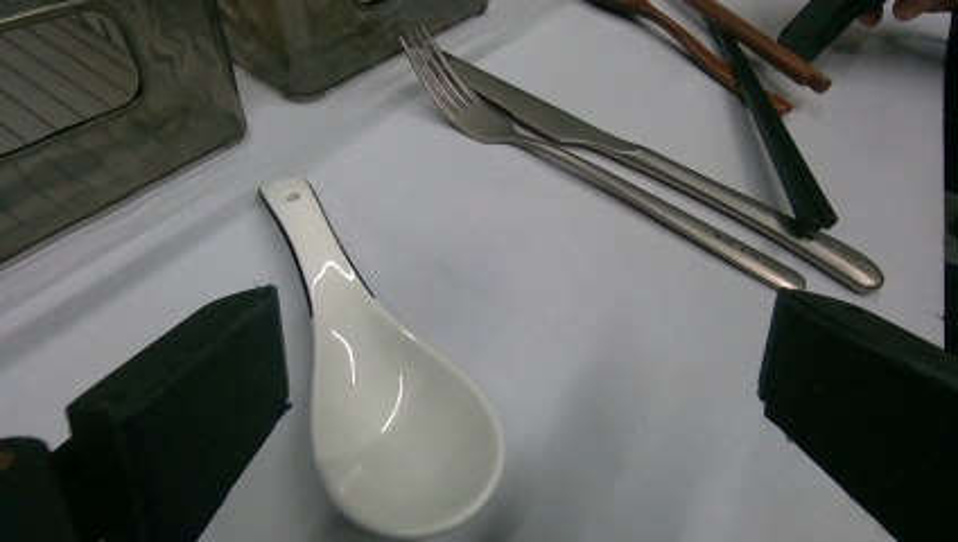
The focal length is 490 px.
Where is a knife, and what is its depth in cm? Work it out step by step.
Location: (819, 249)
Endpoints: (457, 71), (881, 283)
Span in pixels = sqrt((881 - 457)**2 + (283 - 71)**2) = 474 px
Actual span ~ 20.0 cm
Depth = focal length * actual span / span in pixels = 490 * 20.0 / 474 = 20.7 cm
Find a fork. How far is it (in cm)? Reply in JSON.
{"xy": [473, 118], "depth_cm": 22.0}
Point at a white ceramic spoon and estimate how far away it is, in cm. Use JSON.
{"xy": [407, 432], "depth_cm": 12.2}
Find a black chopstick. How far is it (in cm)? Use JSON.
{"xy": [816, 217], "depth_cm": 19.6}
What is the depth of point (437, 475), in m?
0.11
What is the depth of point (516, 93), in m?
0.23
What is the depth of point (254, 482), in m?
0.12
